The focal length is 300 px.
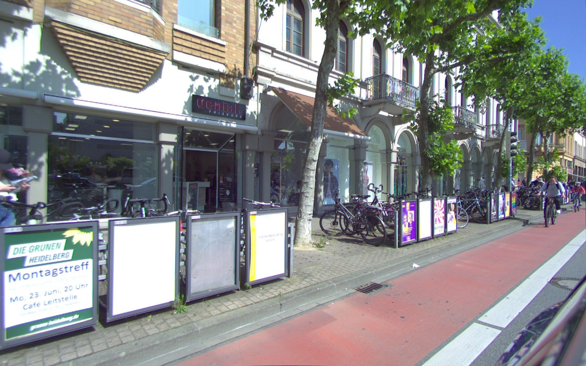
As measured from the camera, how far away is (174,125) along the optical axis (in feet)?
25.0

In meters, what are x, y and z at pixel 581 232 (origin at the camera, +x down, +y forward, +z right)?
(1.51, 8.97, 8.66)

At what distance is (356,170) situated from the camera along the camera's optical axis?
1289cm

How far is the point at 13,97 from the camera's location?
5.75m

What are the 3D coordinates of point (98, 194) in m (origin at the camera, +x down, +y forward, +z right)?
(0.41, 8.74, -5.50)

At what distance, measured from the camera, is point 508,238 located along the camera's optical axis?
8128 mm

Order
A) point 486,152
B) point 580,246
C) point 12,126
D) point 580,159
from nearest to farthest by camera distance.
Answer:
point 12,126, point 580,246, point 486,152, point 580,159

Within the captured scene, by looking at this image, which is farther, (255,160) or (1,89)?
(255,160)

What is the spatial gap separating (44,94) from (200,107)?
10.8 ft

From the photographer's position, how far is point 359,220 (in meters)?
6.80

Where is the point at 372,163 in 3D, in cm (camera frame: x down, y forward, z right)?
(-75, 1460, 403)

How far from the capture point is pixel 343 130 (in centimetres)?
884

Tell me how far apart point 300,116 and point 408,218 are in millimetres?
3748

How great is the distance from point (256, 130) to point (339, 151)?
514 cm

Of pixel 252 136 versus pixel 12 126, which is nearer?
pixel 12 126

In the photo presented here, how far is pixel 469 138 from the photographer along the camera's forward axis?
813 inches

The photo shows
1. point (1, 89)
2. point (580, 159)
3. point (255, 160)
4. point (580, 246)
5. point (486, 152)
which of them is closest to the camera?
point (1, 89)

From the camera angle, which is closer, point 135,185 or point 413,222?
point 413,222

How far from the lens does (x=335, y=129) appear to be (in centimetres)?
861

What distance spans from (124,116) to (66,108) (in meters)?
1.06

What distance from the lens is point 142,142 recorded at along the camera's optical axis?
7.43m

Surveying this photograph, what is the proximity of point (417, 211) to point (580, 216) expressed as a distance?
11.9 meters

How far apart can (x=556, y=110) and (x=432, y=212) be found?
15799 millimetres
